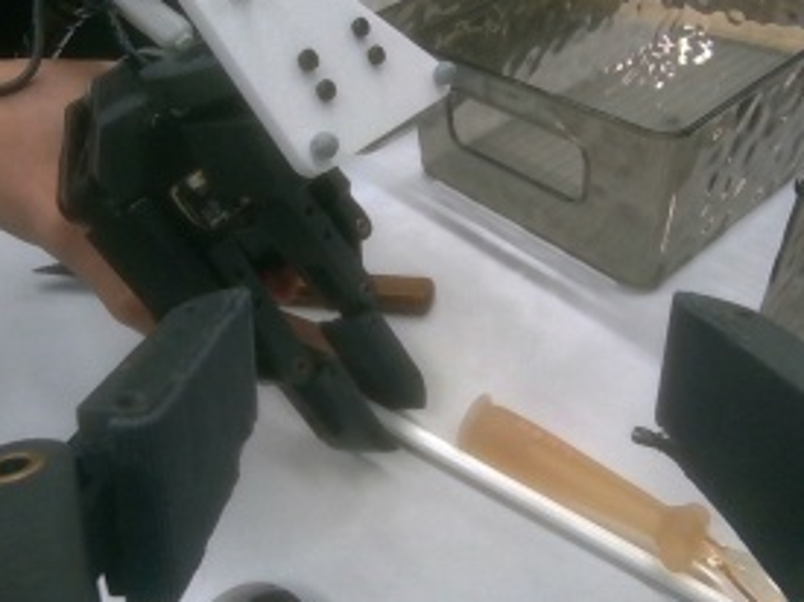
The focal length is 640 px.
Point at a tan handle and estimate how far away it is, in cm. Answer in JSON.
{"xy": [501, 439], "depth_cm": 21.2}
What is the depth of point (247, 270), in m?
0.188
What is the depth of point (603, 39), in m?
0.407
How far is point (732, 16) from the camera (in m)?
0.431
